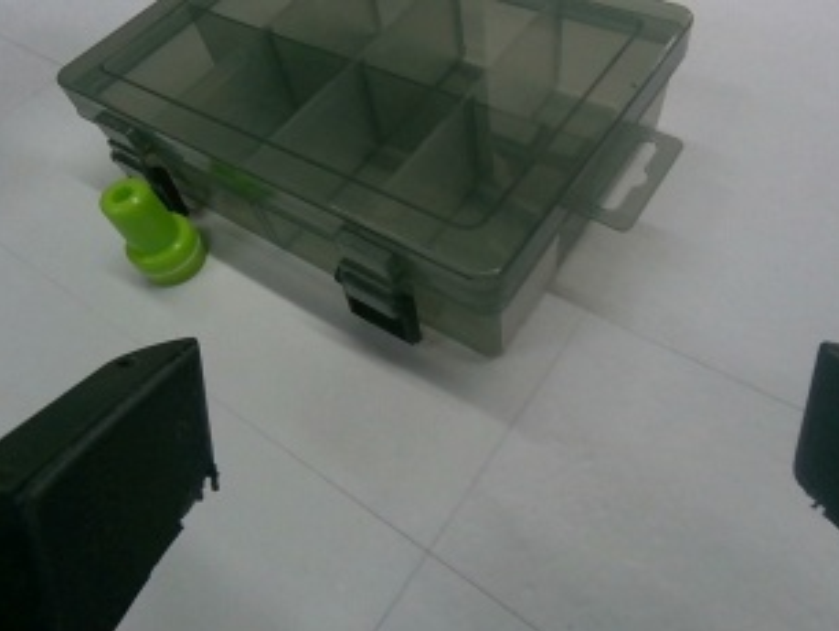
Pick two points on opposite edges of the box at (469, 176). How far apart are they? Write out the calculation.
Real size ~ 18.4 cm
Opposite edges: (143, 176), (662, 176)
Size in the image = 662 - 143 = 519 px
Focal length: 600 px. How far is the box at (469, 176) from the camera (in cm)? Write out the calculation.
Depth = focal length * real size / size in the image = 600 * 18.4 / 519 = 21.3 cm
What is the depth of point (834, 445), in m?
0.084
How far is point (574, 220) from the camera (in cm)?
19.9
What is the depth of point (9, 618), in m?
0.057
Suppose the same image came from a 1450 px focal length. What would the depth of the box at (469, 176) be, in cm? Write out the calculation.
Depth = focal length * real size / size in the image = 1450 * 18.4 / 519 = 51.4 cm
